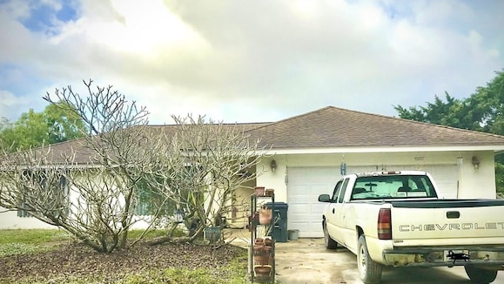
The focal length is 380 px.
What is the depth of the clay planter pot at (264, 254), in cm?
581.2
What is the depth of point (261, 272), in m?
5.719
